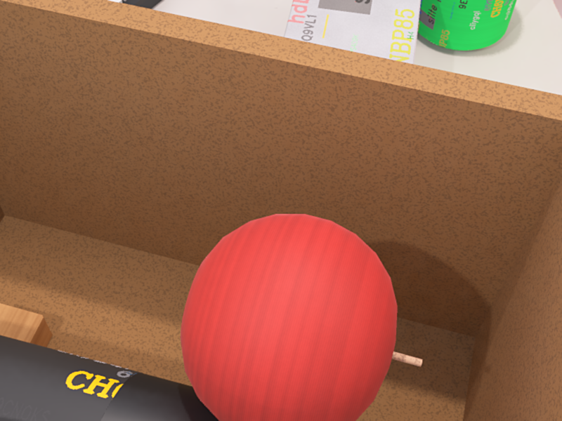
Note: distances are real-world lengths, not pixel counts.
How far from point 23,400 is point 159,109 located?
132 millimetres

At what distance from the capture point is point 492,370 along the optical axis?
12.78 inches

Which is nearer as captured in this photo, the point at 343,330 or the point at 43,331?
the point at 343,330

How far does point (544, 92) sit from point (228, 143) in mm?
131

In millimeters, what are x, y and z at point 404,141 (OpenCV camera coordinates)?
(49, -27, 295)

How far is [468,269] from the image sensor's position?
35.2 centimetres

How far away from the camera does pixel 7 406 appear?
9.96 inches

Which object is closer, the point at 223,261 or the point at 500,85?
the point at 223,261

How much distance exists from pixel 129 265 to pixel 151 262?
0.48 inches

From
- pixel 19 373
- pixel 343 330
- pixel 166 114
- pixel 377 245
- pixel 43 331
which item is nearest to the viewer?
pixel 343 330

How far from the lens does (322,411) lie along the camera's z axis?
0.227 m

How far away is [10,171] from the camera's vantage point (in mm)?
398

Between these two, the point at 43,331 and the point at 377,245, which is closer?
the point at 377,245

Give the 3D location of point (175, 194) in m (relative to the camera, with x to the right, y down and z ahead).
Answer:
(-0.052, -0.008, 0.371)

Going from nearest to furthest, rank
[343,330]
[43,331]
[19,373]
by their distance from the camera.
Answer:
[343,330]
[19,373]
[43,331]

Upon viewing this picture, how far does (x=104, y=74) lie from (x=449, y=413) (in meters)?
0.231

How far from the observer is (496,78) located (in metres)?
0.517

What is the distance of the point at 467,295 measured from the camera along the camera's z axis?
1.211 ft

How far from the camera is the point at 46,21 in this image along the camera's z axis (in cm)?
29.8

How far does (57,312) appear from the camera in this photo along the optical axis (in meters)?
0.403

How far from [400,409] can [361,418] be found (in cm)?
2.0

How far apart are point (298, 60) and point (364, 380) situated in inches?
4.73

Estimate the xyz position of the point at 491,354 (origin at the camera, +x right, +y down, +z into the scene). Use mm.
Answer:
(94, 65, 337)
